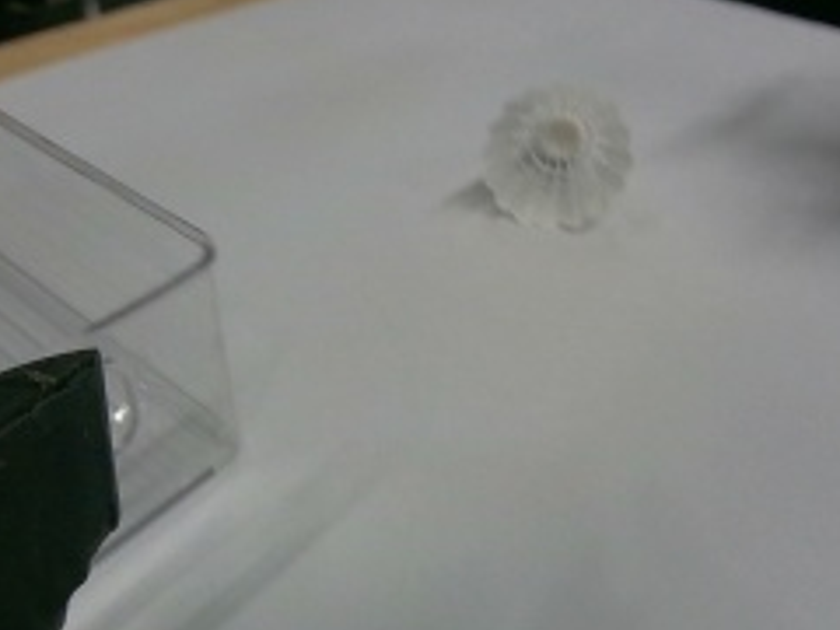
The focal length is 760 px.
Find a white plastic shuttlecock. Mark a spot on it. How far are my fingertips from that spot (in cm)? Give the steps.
Where the fingertips would meet: pixel (481, 404), depth ~ 11.4 cm
White plastic shuttlecock: pixel (558, 159), depth ~ 34.0 cm
Ahead = object depth - fingertip depth = 34.0 - 11.4 = 22.6 cm
Right of the fingertips ~ 5.4 cm
Down from the fingertips ~ -9.5 cm
Distance = sqrt(ahead**2 + right**2 + down**2) = sqrt(22.6**2 + 5.4**2 + (-9.5)**2) = 25.1 cm
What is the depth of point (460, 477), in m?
0.241
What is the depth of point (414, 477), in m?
0.240
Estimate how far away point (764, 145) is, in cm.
42.0
